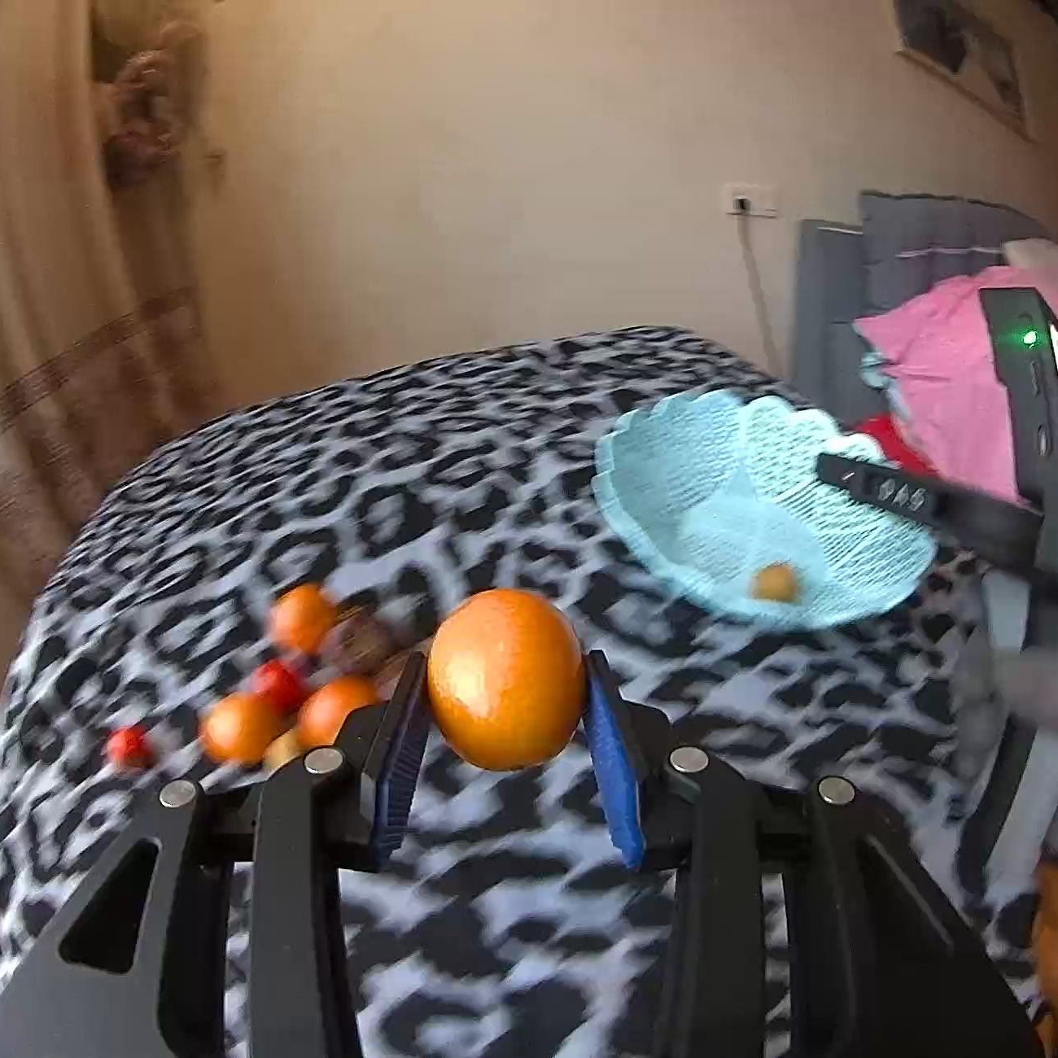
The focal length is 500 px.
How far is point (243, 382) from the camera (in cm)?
122.5
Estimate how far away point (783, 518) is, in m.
0.315
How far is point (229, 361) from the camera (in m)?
1.185
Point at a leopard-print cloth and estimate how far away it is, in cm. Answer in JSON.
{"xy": [422, 487], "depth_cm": 37.4}
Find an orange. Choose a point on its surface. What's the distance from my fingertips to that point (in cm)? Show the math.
Where the fingertips would meet: pixel (504, 667), depth ≈ 13.1 cm
Orange: pixel (504, 655), depth ≈ 10.3 cm
Forward = object depth - fingertip depth = 10.3 - 13.1 = -2.8 cm
Right of the fingertips ≈ 0.0 cm
Down from the fingertips ≈ -1.0 cm
Straight-line distance = √(forward² + right² + down²) = √((-2.8)² + 0.0² + (-1.0)²) = 3.0 cm
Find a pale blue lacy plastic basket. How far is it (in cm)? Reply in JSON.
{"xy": [707, 487], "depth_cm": 34.3}
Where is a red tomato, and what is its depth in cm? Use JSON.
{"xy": [277, 684], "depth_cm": 23.1}
